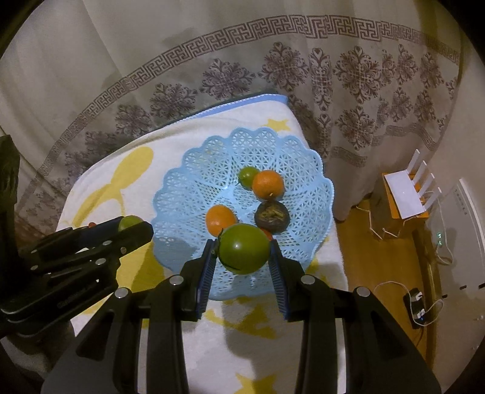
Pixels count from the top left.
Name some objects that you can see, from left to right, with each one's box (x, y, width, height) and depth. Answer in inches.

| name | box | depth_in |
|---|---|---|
| white yellow towel | [58, 95, 290, 299] | 6.1 |
| light blue plastic basket | [152, 128, 182, 172] | 10.7 |
| orange fruit | [206, 205, 31, 32] | 8.4 |
| orange fruit | [252, 170, 33, 30] | 8.5 |
| orange cardboard box | [370, 173, 59, 66] | 25.5 |

